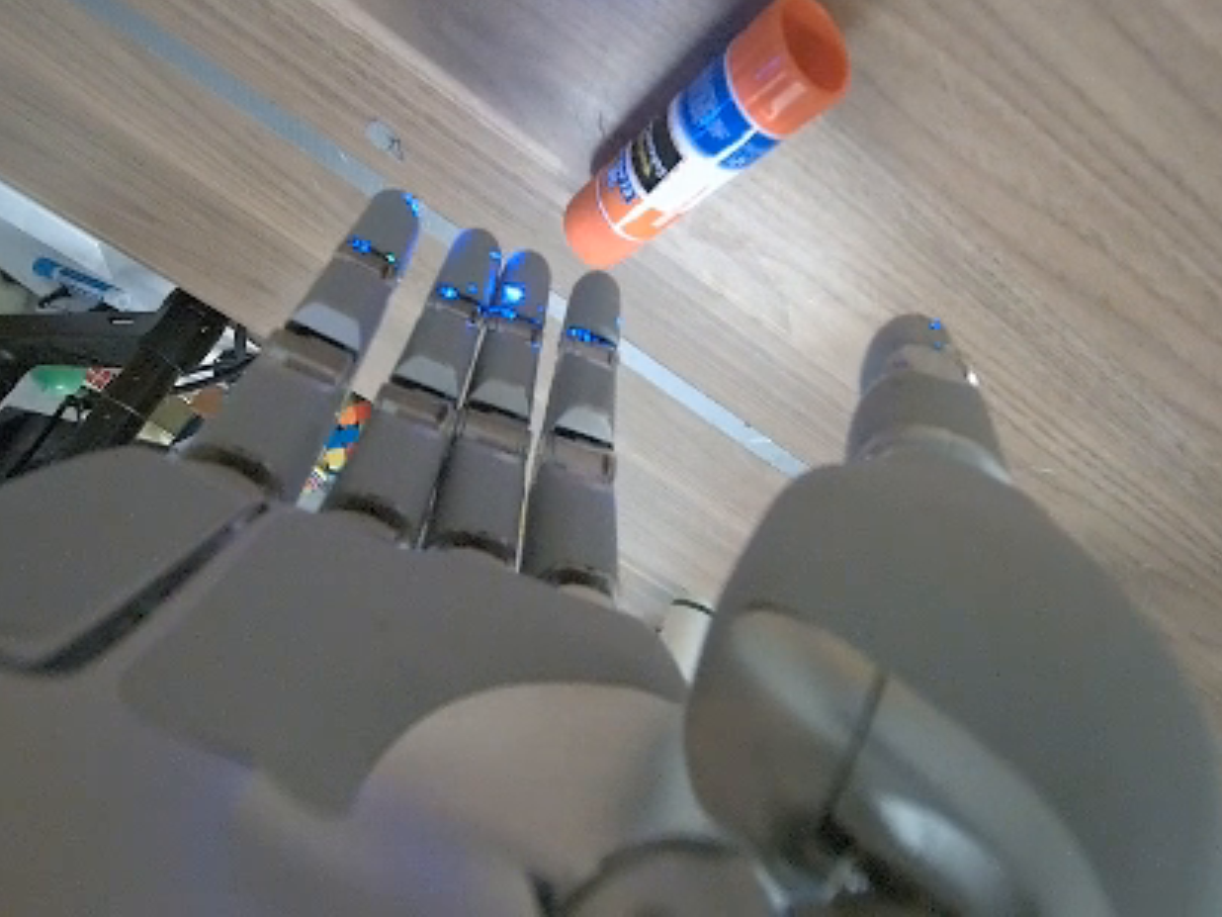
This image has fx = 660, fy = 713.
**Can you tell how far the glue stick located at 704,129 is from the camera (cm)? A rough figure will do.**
18

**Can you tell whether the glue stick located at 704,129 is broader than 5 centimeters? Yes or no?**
No.

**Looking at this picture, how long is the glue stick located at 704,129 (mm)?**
104

